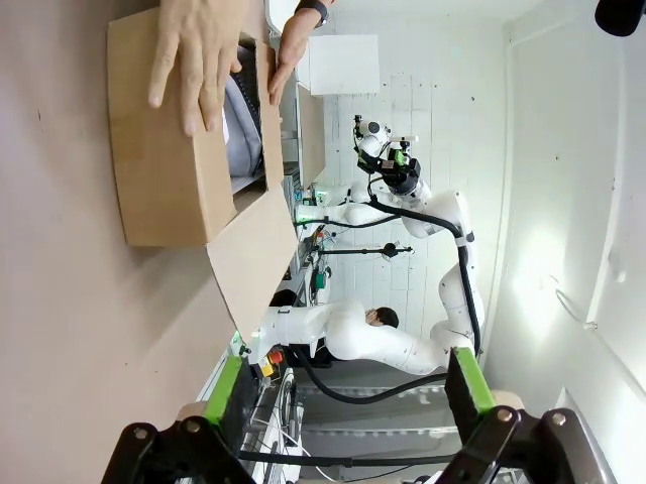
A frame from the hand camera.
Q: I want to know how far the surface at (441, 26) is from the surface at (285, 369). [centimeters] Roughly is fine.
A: Approximately 284 cm
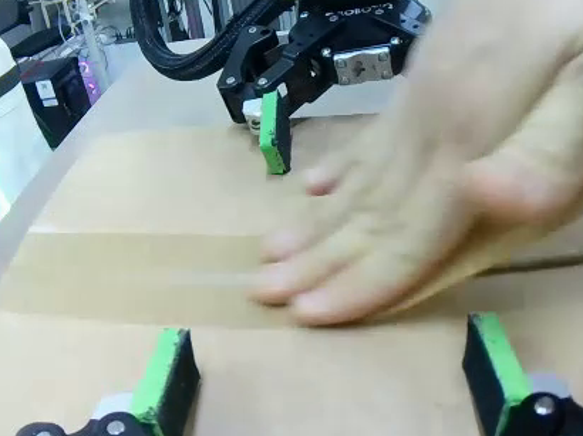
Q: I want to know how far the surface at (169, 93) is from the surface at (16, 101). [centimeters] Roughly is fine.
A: Approximately 22 cm
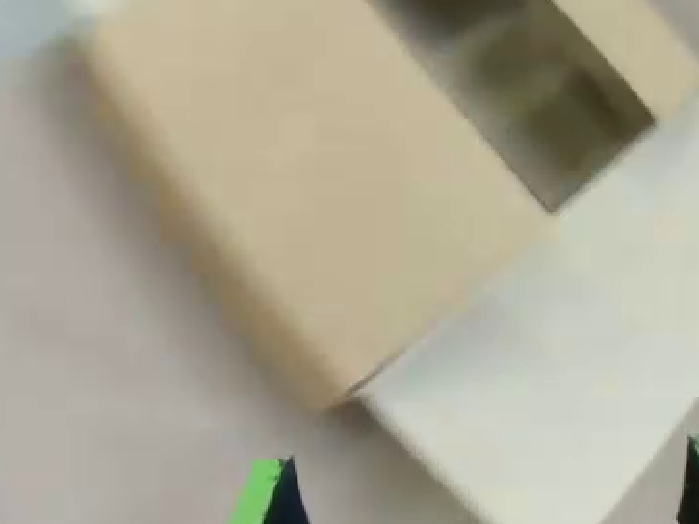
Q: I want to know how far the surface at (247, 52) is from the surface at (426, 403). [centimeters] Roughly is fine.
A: Approximately 20 cm
